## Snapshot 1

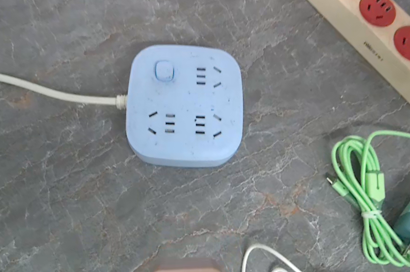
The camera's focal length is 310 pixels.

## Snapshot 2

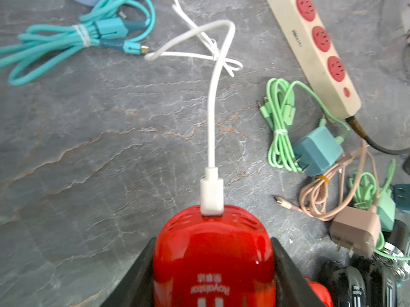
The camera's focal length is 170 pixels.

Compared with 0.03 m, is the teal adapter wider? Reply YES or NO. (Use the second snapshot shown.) YES
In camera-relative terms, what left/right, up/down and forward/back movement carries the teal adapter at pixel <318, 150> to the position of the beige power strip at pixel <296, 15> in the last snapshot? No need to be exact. Left: 0.00 m, up: 0.17 m and forward: 0.04 m
